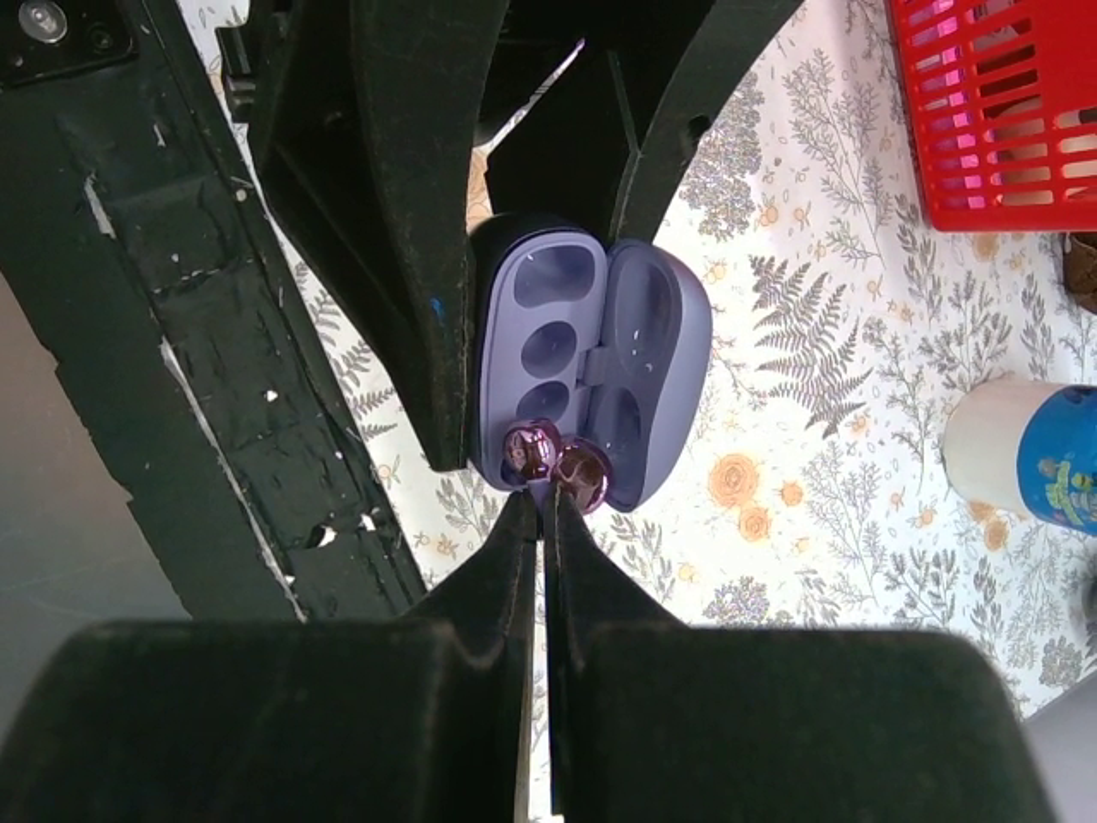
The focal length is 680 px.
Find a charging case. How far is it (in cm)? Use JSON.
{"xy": [595, 335], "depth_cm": 14.6}
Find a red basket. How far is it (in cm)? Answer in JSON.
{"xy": [1000, 72], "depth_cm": 42.8}
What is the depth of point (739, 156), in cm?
47.0
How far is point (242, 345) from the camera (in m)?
0.386
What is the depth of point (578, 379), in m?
0.151
